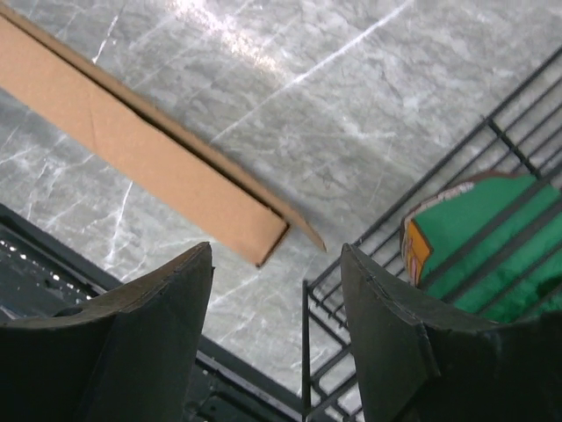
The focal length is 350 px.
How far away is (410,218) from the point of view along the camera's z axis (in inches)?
10.78

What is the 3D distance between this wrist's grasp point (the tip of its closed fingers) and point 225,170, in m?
0.056

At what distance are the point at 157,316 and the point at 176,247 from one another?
10.11 inches

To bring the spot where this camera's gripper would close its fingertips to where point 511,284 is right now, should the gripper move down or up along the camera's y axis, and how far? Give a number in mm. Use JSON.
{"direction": "down", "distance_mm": 20}

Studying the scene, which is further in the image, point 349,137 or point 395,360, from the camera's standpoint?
point 349,137

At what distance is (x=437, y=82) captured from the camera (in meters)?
0.287

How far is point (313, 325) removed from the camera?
1.109 feet

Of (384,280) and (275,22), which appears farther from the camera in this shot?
(275,22)

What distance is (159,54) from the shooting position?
11.74 inches

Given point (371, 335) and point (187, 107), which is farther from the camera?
point (187, 107)

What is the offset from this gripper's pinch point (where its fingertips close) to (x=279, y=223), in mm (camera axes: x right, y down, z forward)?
(1, -11, 36)

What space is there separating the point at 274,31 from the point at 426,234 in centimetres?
20.4

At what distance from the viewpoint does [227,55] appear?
295mm

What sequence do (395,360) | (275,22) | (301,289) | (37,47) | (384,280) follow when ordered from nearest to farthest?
1. (395,360)
2. (384,280)
3. (37,47)
4. (275,22)
5. (301,289)

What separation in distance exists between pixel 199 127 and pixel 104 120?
134 millimetres

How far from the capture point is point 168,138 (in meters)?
0.179

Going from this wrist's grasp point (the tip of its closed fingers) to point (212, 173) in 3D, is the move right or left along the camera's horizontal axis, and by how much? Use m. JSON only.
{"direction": "left", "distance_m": 0.034}

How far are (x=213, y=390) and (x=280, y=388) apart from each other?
70mm

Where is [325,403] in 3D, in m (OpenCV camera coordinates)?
(0.018, 0.093, 0.165)

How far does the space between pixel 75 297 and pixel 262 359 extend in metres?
0.201

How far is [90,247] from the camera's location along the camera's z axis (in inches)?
13.33

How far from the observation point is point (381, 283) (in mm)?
98

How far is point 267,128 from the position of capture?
11.98 inches

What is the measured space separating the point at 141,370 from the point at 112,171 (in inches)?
11.27

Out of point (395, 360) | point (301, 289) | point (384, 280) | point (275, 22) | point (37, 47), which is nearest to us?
point (395, 360)

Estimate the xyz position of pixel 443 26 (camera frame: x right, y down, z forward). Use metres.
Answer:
(0.127, -0.148, 0.279)

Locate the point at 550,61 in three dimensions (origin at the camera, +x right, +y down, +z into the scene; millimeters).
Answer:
(212, -119, 277)
